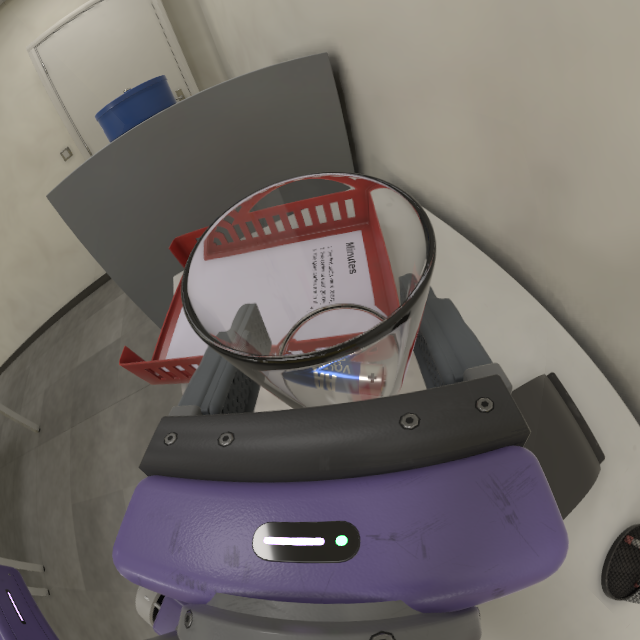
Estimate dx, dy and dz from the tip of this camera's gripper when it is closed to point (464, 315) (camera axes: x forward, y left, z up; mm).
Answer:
(152, -161, 1)

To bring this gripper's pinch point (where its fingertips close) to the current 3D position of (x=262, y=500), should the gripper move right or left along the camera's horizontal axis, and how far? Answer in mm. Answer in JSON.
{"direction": "left", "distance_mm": 17}

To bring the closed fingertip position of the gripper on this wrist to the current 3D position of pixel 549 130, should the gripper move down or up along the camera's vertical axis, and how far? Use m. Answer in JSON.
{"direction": "up", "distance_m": 0.180}

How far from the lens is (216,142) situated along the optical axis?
455 millimetres

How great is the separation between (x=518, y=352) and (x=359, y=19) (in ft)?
1.777

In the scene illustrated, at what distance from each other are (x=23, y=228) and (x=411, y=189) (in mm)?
2804

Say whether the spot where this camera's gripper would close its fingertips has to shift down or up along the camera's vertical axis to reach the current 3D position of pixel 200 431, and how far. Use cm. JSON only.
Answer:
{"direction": "down", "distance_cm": 3.4}

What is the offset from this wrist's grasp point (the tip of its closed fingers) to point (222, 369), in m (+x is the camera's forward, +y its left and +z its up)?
(-0.047, 0.044, -0.023)

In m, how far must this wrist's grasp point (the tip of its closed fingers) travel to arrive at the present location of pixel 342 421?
0.095

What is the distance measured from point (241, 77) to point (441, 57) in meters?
0.348

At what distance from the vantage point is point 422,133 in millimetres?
360

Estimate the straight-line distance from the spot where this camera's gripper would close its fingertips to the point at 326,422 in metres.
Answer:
0.095

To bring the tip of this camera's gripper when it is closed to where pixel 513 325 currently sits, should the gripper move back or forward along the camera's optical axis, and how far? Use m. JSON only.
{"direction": "forward", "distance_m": 0.127}

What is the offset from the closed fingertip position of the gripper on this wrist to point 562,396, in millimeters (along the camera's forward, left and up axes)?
(34, -209, -72)

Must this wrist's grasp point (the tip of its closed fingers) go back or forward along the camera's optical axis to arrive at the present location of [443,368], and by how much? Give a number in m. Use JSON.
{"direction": "back", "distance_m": 0.071}

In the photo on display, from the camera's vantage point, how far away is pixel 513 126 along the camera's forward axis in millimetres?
212

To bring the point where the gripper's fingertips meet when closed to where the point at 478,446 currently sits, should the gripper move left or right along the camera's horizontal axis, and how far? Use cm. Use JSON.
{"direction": "right", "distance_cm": 2.5}

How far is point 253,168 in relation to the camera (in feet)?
1.720

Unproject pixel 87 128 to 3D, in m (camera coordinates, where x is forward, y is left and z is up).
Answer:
(1.151, 1.519, 1.251)

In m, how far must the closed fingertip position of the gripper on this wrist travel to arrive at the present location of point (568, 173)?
0.276
